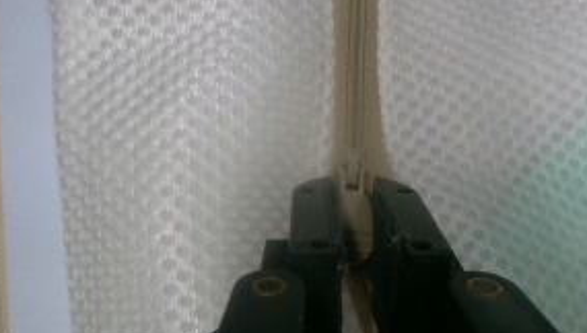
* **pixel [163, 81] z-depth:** 11.7 centimetres
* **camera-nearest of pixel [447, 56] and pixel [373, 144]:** pixel [373, 144]
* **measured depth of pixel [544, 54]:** 12.6 centimetres
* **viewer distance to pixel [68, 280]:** 11.2 centimetres
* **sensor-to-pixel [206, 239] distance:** 11.4 centimetres
